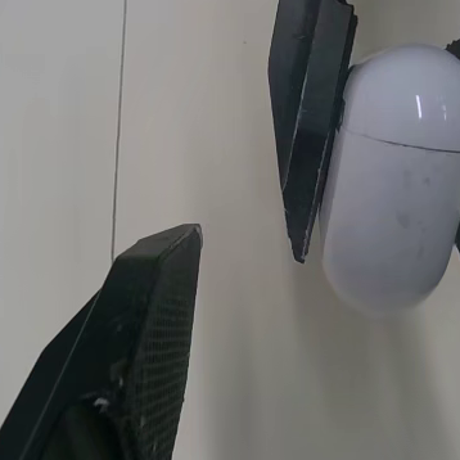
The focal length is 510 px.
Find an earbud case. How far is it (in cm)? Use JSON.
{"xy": [401, 179], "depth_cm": 8.3}
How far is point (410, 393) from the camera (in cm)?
19.5
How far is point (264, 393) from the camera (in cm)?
21.3
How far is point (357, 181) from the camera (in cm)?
8.7
